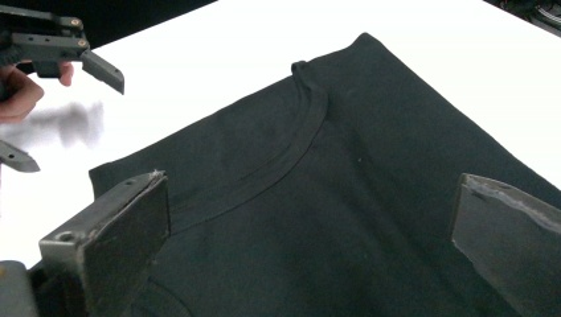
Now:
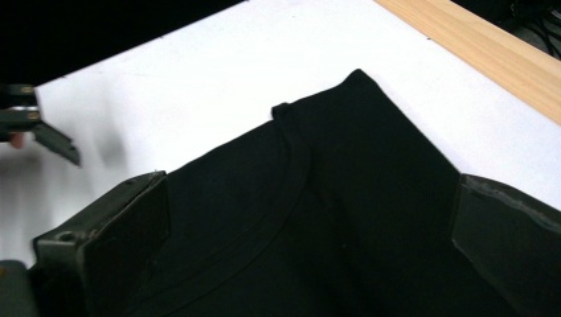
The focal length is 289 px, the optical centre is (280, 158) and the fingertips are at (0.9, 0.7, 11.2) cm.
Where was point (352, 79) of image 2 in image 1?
[360, 41]
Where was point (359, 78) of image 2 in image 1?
[366, 40]
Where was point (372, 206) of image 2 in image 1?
[383, 134]
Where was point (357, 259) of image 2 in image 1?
[371, 171]
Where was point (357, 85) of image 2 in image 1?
[365, 45]
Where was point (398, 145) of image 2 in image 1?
[404, 90]
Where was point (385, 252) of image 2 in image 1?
[395, 166]
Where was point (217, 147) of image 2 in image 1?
[245, 96]
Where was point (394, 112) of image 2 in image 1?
[400, 66]
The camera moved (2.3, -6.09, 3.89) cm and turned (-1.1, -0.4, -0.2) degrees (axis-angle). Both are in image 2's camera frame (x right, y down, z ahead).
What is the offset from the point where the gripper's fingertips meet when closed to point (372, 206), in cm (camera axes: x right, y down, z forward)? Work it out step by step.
Same point in image 1: (383, 134)
Lens distortion: small
Corrected for the turn = (383, 134) rotated by (1.1, 0.4, 0.2) degrees = (386, 129)
Shift in y = 129 − 206 = -77 px
Pixels from centre = 129 − 158 = -29 px
Depth = (focal length × move down − pixels from centre × move ahead) / shift = (289 × (-6.09) − (-29) × 3.89) / (-77) = (-1760.01 − (-112.81)) / (-77) = -1647.2 / (-77) = 21.4 cm
Right of the camera = (x − centre x) × depth / focal length = (372 − 280) × 21.4 / 289 = 6.8 cm
Down from the camera = (y − centre y) × depth / focal length = (206 − 158) × 21.4 / 289 = 3.6 cm
Offset = (right, down, depth) − fingertips = (6.8, 3.6, 21.4) − (0.9, 0.7, 11.2) = (5.9, 2.9, 10.2) cm
Between the fingers? no
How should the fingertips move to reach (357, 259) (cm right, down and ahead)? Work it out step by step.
Same point in image 1: (371, 171)
Lens distortion: small
Corrected for the turn = (371, 171) rotated by (1.1, 0.4, 0.2) degrees = (373, 166)
Shift in y = 166 − 259 = -93 px
Pixels from centre = 166 − 158 = 8 px
Depth = (focal length × move down − pixels from centre × move ahead) / shift = (289 × (-6.09) − 8 × 3.89) / (-93) = (-1760.01 − 31.12) / (-93) = -1791.13 / (-93) = 19.3 cm
Right of the camera = (x − centre x) × depth / focal length = (357 − 280) × 19.3 / 289 = 5.1 cm
Down from the camera = (y − centre y) × depth / focal length = (259 − 158) × 19.3 / 289 = 6.7 cm
Offset = (right, down, depth) − fingertips = (5.1, 6.7, 19.3) − (0.9, 0.7, 11.2) = (4.2, 6.0, 8.1) cm
Between the fingers? no
